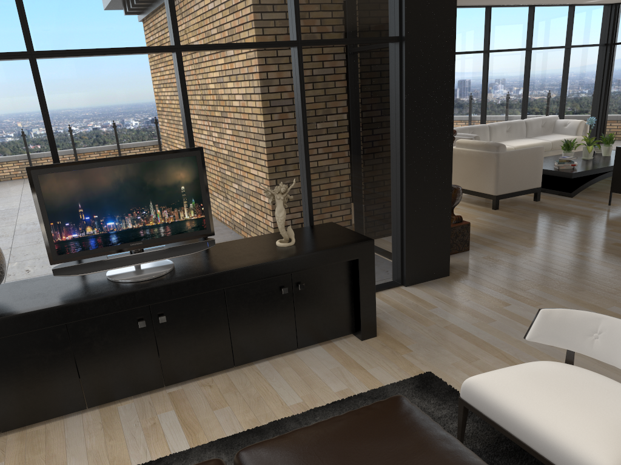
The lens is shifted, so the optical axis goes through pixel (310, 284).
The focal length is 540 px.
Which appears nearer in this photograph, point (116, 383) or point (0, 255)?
point (0, 255)

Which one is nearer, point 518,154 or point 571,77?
point 518,154

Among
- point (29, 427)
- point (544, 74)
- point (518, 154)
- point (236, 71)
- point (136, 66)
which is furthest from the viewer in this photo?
point (544, 74)

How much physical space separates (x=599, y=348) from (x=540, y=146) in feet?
17.7

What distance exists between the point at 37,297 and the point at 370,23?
3002mm

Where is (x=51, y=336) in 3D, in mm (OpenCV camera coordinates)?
(-1452, 295, 2998)

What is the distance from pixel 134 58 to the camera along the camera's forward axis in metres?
3.39

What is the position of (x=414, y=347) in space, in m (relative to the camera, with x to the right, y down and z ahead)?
(0.72, 0.44, 3.72)

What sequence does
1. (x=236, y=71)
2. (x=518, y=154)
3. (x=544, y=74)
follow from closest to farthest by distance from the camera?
(x=236, y=71), (x=518, y=154), (x=544, y=74)

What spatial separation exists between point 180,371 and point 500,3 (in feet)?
27.5

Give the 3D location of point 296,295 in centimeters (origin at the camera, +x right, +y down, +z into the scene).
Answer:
(-10, 8, 360)

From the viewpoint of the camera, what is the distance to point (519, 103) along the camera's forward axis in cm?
991

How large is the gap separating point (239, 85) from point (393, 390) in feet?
7.59

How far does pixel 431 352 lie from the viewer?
3639 millimetres

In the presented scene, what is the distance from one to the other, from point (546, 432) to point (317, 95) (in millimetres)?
2870

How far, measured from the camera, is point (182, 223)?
3.35m

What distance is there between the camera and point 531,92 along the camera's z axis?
9954 millimetres

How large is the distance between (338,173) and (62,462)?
2778 millimetres

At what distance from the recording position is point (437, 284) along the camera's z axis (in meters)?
4.79

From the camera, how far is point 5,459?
9.39ft

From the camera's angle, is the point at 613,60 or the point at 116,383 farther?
the point at 613,60

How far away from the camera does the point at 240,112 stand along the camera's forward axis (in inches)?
149

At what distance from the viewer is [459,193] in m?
5.39
